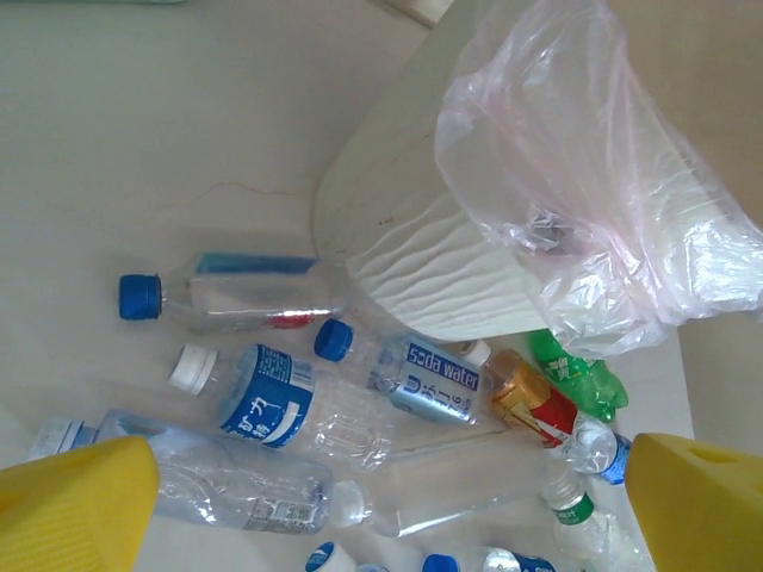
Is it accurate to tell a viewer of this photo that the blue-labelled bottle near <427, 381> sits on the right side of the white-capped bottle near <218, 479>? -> yes
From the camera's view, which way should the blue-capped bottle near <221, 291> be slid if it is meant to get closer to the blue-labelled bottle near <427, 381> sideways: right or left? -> right
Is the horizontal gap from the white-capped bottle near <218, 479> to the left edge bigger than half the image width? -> no
